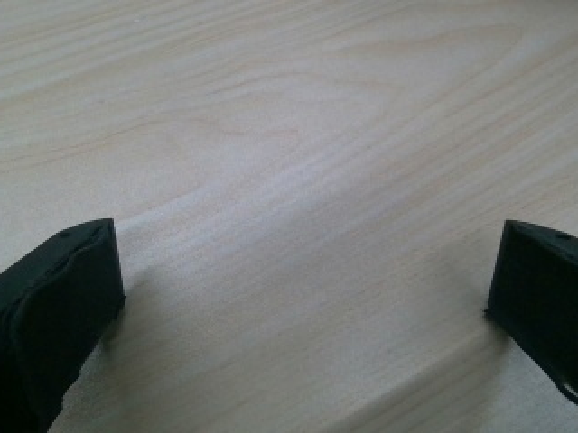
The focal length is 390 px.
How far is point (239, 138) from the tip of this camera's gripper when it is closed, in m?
0.037

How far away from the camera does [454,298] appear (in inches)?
3.89

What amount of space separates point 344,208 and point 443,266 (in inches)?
1.16

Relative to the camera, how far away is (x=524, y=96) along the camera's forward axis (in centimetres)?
13.0

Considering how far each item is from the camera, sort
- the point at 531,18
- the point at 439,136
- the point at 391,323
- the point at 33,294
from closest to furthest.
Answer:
the point at 33,294, the point at 391,323, the point at 439,136, the point at 531,18

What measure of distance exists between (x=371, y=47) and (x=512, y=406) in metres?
0.114

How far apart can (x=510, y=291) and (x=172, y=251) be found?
7.9 cm

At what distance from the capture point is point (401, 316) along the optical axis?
9.6cm

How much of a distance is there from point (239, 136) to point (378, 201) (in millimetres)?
45

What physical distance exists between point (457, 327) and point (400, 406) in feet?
0.078

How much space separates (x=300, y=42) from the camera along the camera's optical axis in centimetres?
13.8

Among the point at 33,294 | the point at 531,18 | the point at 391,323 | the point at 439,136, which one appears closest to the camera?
the point at 33,294

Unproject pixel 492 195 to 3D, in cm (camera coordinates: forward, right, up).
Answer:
(11.2, 5.7, 0.6)

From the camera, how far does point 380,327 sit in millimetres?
95

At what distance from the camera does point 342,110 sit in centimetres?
12.5

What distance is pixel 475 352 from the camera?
0.305 ft

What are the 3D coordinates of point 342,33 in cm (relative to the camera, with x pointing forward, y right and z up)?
(14.1, 1.9, 6.5)

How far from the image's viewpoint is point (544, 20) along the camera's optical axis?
14.7cm

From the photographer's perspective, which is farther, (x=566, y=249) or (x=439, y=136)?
(x=439, y=136)

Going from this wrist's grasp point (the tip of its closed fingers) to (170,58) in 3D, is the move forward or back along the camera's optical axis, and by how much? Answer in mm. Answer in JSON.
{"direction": "forward", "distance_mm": 19}

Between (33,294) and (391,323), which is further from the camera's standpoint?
(391,323)

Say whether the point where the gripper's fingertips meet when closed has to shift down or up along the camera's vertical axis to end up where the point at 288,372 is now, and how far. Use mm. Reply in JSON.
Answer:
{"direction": "down", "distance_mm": 28}

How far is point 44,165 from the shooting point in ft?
0.368

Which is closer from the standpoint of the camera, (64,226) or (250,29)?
(64,226)

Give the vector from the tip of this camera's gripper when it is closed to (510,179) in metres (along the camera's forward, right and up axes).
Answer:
(0.001, 0.059, 0.018)

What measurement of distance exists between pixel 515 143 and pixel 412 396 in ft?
0.267

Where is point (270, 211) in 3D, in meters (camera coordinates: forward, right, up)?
(0.108, -0.005, 0.001)
